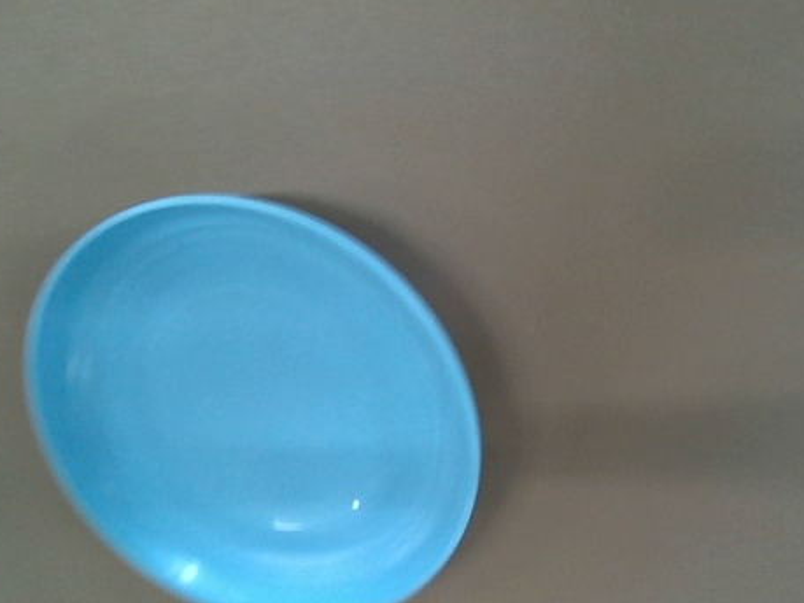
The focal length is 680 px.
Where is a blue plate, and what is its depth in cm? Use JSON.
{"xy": [251, 405], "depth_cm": 30.0}
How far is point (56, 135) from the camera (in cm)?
27.1
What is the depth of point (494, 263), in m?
0.255
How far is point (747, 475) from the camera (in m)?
0.269
